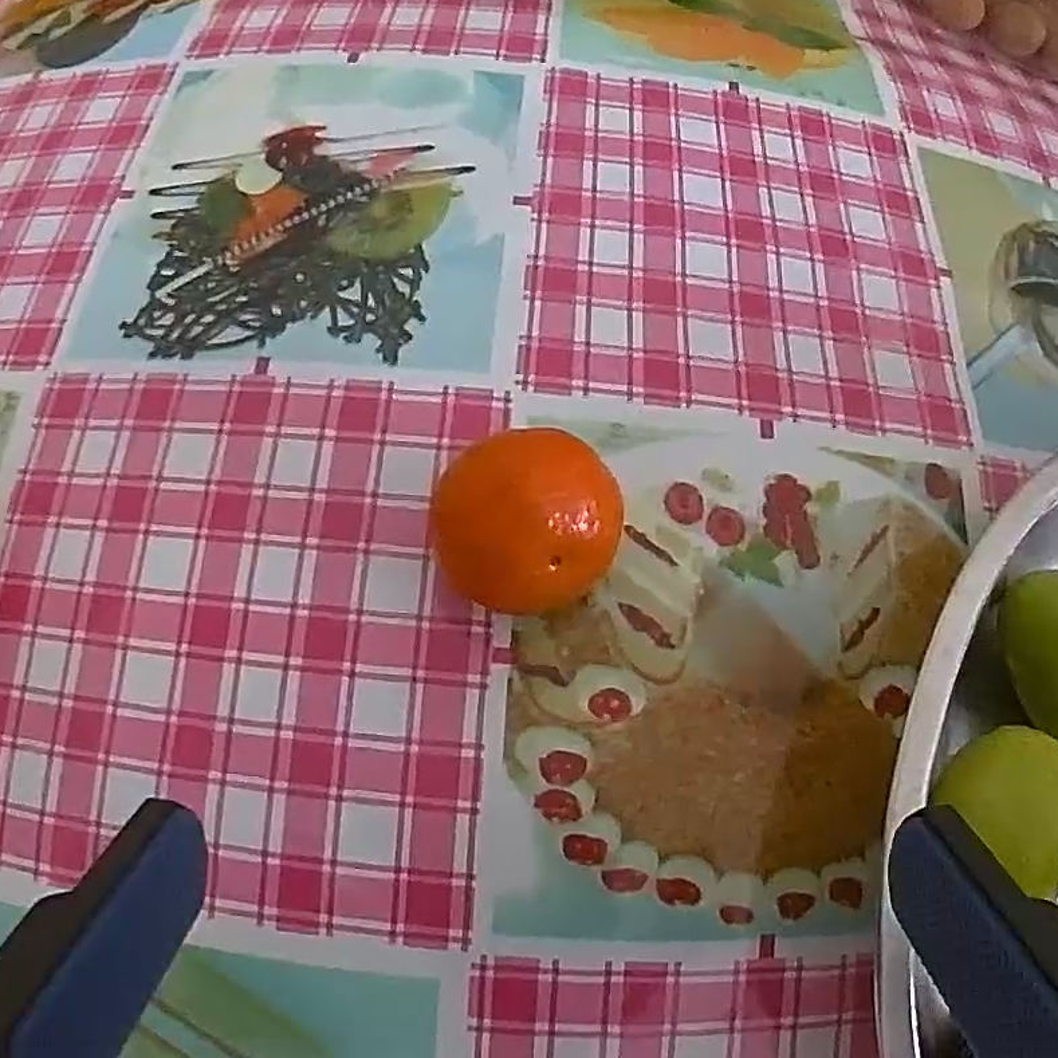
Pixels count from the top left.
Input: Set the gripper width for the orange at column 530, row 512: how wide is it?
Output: A grasp on the orange at column 530, row 512 requires a jaw opening of about 3.5 cm.
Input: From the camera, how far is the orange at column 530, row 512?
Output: In camera coordinates, the orange at column 530, row 512 has a depth of 14.6 cm.
